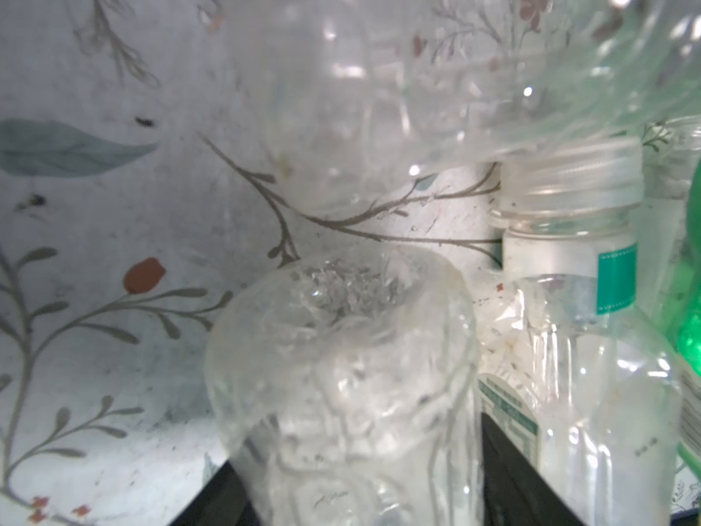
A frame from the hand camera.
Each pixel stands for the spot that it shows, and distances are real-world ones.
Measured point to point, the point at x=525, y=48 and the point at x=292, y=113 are 87 mm apart.
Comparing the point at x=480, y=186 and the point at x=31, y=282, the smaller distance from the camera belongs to the point at x=31, y=282.
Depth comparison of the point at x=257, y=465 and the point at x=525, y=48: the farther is the point at x=525, y=48.
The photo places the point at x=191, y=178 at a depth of 86 mm.
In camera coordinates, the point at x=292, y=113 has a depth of 88 mm.
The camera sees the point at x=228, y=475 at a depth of 72 mm.
